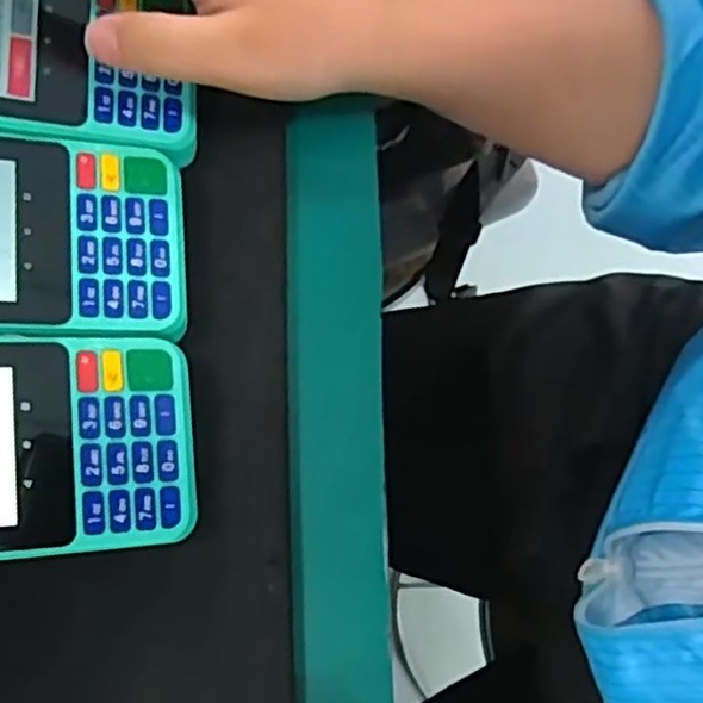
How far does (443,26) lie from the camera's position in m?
0.324

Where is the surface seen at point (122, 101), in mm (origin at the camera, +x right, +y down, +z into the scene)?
(-86, -92, 302)

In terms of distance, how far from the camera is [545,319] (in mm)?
485

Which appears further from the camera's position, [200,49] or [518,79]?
[518,79]

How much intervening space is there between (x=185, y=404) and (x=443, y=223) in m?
0.416

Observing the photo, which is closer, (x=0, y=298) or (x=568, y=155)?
(x=0, y=298)

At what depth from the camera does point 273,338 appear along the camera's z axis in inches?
12.31

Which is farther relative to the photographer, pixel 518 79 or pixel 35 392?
pixel 518 79

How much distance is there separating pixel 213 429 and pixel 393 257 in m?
0.373

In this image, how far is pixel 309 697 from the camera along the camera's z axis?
0.275m

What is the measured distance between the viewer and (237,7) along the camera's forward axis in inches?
11.08

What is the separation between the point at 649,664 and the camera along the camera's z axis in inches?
9.00

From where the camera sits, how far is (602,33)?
0.347 m

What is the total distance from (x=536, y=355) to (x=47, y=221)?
29.9 cm

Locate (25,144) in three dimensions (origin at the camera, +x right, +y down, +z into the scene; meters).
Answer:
(-0.117, -0.073, 0.287)

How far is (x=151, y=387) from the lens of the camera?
0.273 metres

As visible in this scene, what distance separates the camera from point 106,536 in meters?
0.256

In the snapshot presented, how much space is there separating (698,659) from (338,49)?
9.44 inches

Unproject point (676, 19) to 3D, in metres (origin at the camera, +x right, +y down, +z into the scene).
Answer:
(0.133, -0.135, 0.345)

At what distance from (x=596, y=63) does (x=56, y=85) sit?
21.9 centimetres

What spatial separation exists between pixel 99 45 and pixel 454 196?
0.402 meters
